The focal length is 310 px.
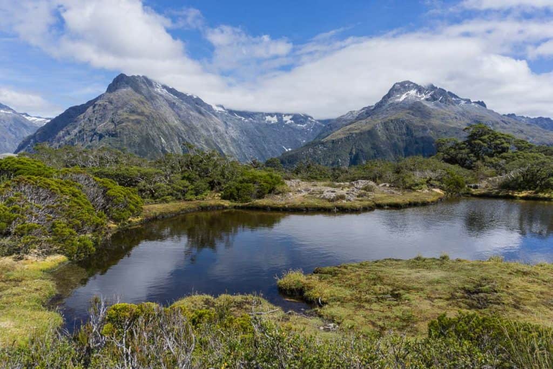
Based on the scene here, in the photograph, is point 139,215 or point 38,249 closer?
point 38,249

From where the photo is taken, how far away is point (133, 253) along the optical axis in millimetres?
48156

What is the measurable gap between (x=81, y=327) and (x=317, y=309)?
1845 centimetres

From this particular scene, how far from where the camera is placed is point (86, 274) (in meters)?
39.1

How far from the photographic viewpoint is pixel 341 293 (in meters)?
30.8

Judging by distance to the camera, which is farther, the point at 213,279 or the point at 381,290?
the point at 213,279

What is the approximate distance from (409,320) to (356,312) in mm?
4289

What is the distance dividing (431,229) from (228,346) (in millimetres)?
59555

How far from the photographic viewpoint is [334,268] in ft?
126

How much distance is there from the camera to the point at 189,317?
1964 cm

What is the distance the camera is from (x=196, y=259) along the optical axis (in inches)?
1793

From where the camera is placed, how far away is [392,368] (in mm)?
10633

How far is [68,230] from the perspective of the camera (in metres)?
41.1

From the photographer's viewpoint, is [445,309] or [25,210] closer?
[445,309]

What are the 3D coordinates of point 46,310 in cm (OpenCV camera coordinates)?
(-1997, 1091, 2720)

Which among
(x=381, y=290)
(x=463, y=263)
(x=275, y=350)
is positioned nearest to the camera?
(x=275, y=350)

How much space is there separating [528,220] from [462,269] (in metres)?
47.7

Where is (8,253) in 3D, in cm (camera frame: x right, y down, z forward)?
(-3175, 812, 3716)

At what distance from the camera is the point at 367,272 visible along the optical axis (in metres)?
36.2

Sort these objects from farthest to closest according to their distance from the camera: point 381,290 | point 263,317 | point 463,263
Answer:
point 463,263
point 381,290
point 263,317

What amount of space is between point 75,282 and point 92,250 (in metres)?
9.41

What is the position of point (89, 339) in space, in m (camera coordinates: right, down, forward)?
(-9.64, 7.99, 16.17)

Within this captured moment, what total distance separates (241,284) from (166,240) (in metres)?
25.9
